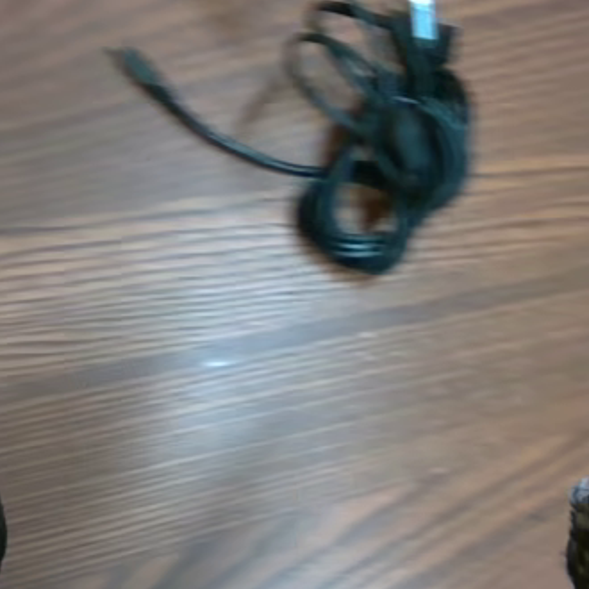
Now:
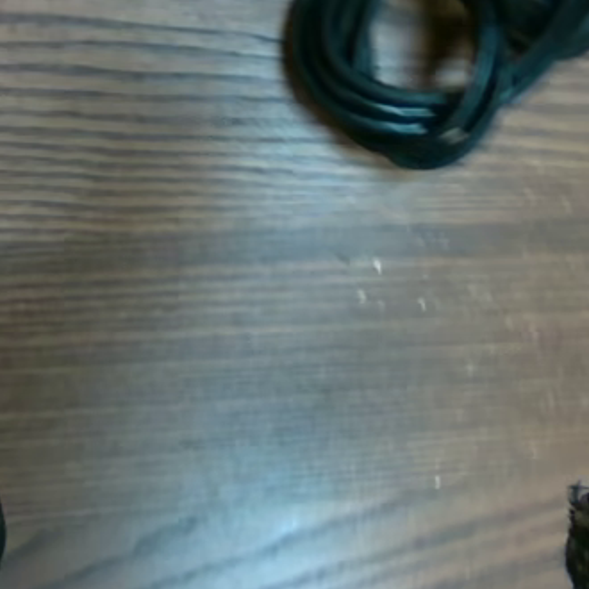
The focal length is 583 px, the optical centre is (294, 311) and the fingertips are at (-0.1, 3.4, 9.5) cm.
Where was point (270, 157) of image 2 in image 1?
[295, 285]
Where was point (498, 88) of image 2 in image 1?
[403, 229]
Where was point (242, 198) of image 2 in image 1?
[284, 309]
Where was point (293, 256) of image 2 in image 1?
[319, 337]
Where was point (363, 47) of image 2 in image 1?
[331, 220]
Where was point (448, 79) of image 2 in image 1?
[380, 228]
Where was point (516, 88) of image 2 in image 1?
[411, 228]
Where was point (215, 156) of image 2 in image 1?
[265, 288]
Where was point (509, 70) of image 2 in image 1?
[406, 219]
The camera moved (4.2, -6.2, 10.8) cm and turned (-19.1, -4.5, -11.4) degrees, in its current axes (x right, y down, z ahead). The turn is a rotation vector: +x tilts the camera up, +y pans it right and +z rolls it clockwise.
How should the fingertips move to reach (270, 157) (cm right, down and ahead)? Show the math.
In image 1: (295, 285)
Lens distortion: small
Corrected for the turn = (295, 285) rotated by (19.1, 4.5, 11.4) degrees = (369, 86)
Disparity in x = 369 - 270 = 99 px
Pixels from centre = 369 - 294 = 75 px
Depth = (focal length · move right - pixels from centre · move ahead) / disparity = (583 · 4.2 - 75 · 10.8) / 99 = (2448.6 - 810) / 99 = 1638.6 / 99 = 16.6 cm
Right of the camera = (x - centre x) · depth / focal length = (270 - 294) · 16.6 / 583 = -0.7 cm
Down from the camera = (y - centre y) · depth / focal length = (157 - 311) · 16.6 / 583 = -4.4 cm
Offset = (right, down, depth) - fingertips = (-0.7, -4.4, 16.6) - (-0.1, 3.4, 9.5) = (-0.6, -7.8, 7.1) cm
Between the fingers? no
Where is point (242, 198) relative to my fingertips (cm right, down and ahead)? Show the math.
In image 1: (284, 309)
Lens distortion: small
Corrected for the turn = (284, 309) rotated by (19.1, 4.5, 11.4) degrees = (352, 111)
Disparity in x = 352 - 242 = 110 px
Pixels from centre = 352 - 294 = 58 px
Depth = (focal length · move right - pixels from centre · move ahead) / disparity = (583 · 4.2 - 58 · 10.8) / 110 = (2448.6 - 626.4) / 110 = 1822.2 / 110 = 16.6 cm
Right of the camera = (x - centre x) · depth / focal length = (242 - 294) · 16.6 / 583 = -1.5 cm
Down from the camera = (y - centre y) · depth / focal length = (198 - 311) · 16.6 / 583 = -3.2 cm
Offset = (right, down, depth) - fingertips = (-1.5, -3.2, 16.6) - (-0.1, 3.4, 9.5) = (-1.4, -6.6, 7.1) cm
Between the fingers? no
